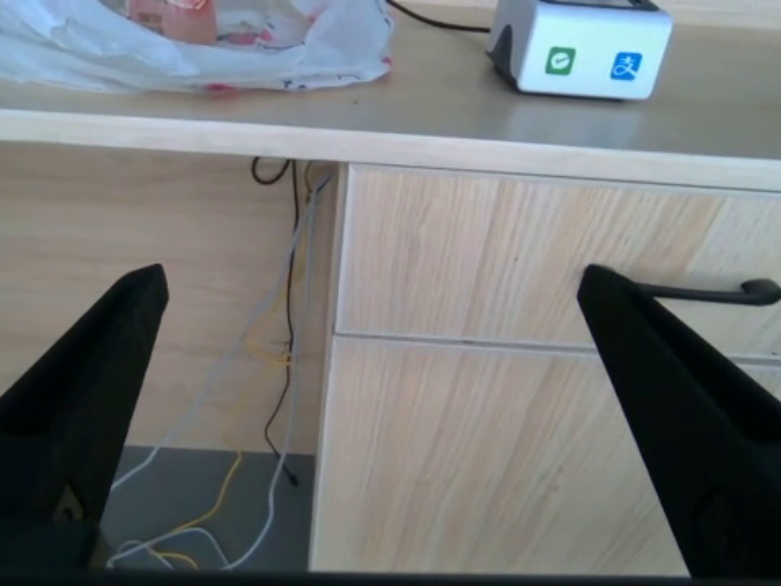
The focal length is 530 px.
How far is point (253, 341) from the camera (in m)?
1.080
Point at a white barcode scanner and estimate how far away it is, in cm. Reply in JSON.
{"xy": [575, 48], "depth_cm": 36.0}
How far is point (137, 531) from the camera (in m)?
1.146
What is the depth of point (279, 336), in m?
1.070
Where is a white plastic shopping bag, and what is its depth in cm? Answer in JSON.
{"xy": [65, 43], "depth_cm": 29.6}
